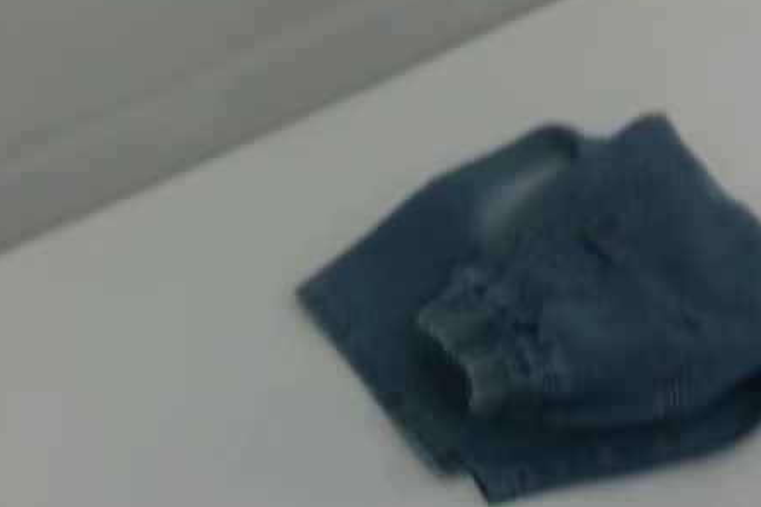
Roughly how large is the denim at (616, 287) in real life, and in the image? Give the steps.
Actual size ≈ 25.3 cm
Endpoints: (418, 446), (729, 197)
Size in pixels = √((729 - 418)² + (446 - 197)²) = 398 px
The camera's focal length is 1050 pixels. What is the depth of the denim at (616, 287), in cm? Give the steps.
Distance = focal length · actual size / size in pixels = 1050 · 25.3 / 398 = 66.7 cm
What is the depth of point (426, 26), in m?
0.85
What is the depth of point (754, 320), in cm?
61.5
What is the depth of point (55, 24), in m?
0.69
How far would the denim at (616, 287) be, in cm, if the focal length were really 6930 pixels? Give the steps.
Distance = focal length · actual size / size in pixels = 6930 · 25.3 / 398 = 440.5 cm
